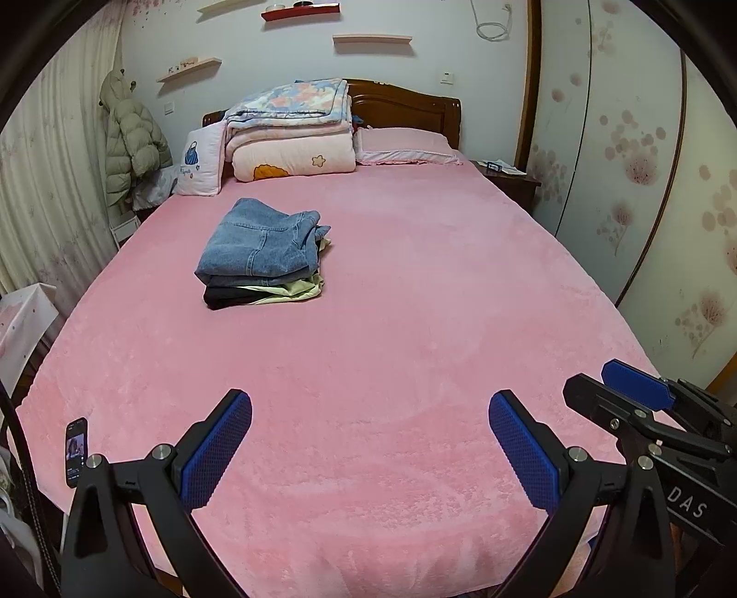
How far off is point [420, 494] from whoever took this picture?
a: 31 centimeters b: 59 centimeters c: 16 centimeters
Answer: a
Which is at less depth: point [335, 537] or point [485, 82]?
a: point [485, 82] b: point [335, 537]
Answer: b
is point [159, 147] closer than 60 centimeters to the camera
a: Yes b: No
Answer: b
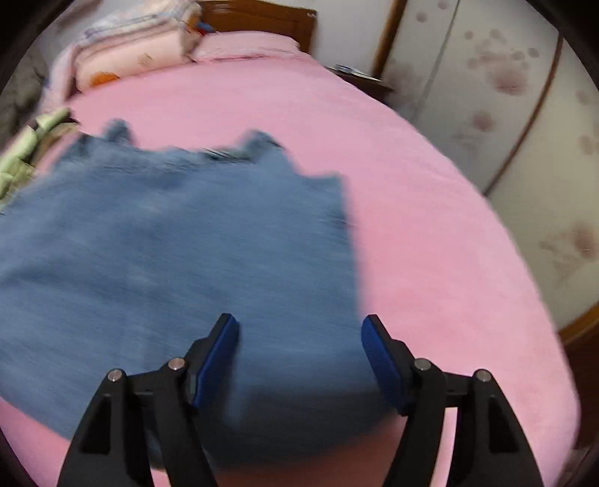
How far off is point [421, 121] from whoever took this picture?
a: 155 centimeters b: 107 centimeters c: 74 centimeters
Answer: b
Which is at less depth: point [462, 155] or point [264, 157]?
a: point [462, 155] b: point [264, 157]
Answer: b
is point [279, 63] closer than 30 centimeters to the camera
a: Yes b: No
Answer: b
